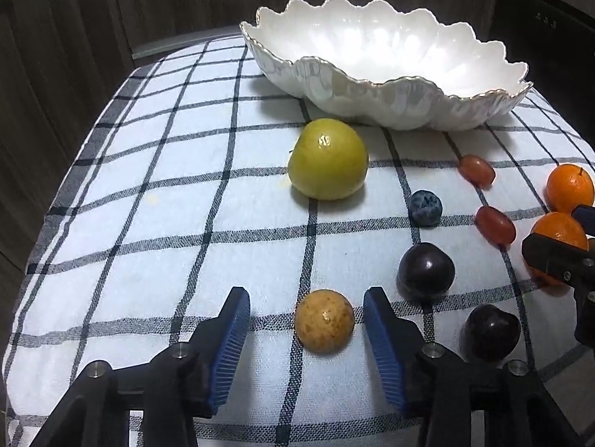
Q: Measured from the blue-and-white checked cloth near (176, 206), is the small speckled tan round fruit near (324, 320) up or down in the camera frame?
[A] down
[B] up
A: A
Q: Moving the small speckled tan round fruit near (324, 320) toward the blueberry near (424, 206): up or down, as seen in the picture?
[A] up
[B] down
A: A
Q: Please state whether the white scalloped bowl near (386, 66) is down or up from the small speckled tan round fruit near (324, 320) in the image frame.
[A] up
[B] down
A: A
